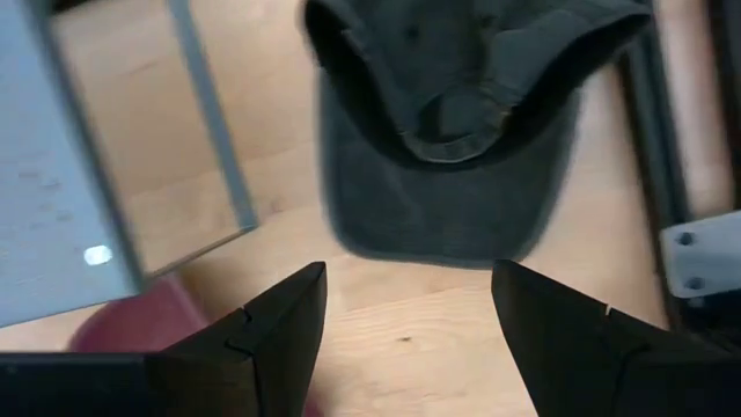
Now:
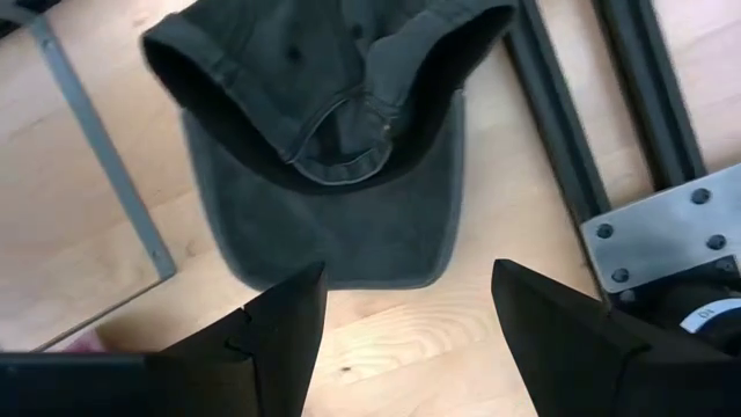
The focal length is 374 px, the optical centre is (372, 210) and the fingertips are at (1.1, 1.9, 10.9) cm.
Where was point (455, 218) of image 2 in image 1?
[549, 206]
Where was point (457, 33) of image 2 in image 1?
[597, 33]
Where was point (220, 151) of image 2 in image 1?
[341, 114]
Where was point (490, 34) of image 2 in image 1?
[621, 39]
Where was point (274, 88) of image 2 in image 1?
[394, 62]
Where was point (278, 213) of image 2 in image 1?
[376, 181]
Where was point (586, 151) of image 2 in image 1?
[677, 162]
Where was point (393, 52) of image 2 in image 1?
[525, 43]
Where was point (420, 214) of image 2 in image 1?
[508, 201]
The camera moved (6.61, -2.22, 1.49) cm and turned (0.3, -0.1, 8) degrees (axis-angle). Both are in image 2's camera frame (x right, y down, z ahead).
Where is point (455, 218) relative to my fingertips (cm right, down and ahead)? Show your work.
In image 1: (549, 206)
Lens distortion: small
With the camera's turn undone = (549, 206) rotated by (-0.3, 0.1, -8) degrees = (548, 183)
Shift in x = 548 - 455 = 93 px
Pixels from centre = 548 - 372 = 176 px
Depth = (focal length · move right - pixels from centre · move ahead) / shift = (374 · 6.61 - 176 · 1.49) / 93 = (2472.14 - 262.24) / 93 = 2209.9 / 93 = 23.8 cm
Right of the camera = (x - centre x) · depth / focal length = (455 - 372) · 23.8 / 374 = 5.3 cm
Down from the camera = (y - centre y) · depth / focal length = (218 - 210) · 23.8 / 374 = 0.5 cm
From the fingertips = (right, down, depth) - fingertips = (5.3, 0.5, 23.8) - (1.1, 1.9, 10.9) = (4.2, -1.4, 12.9) cm
Between the fingers? no
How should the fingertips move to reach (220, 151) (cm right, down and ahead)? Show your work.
In image 1: (341, 114)
Lens distortion: small
With the camera's turn undone = (341, 114) rotated by (-0.3, 0.1, -8) degrees = (329, 121)
Shift in x = 329 - 220 = 109 px
Pixels from centre = 329 - 372 = -43 px
Depth = (focal length · move right - pixels from centre · move ahead) / shift = (374 · 6.61 - (-43) · 1.49) / 109 = (2472.14 - (-64.07)) / 109 = 2536.21 / 109 = 23.3 cm
Right of the camera = (x - centre x) · depth / focal length = (220 - 372) · 23.3 / 374 = -9.5 cm
Down from the camera = (y - centre y) · depth / focal length = (151 - 210) · 23.3 / 374 = -3.7 cm
From the fingertips = (right, down, depth) - fingertips = (-9.5, -3.7, 23.3) - (1.1, 1.9, 10.9) = (-10.6, -5.6, 12.4) cm
Between the fingers? no
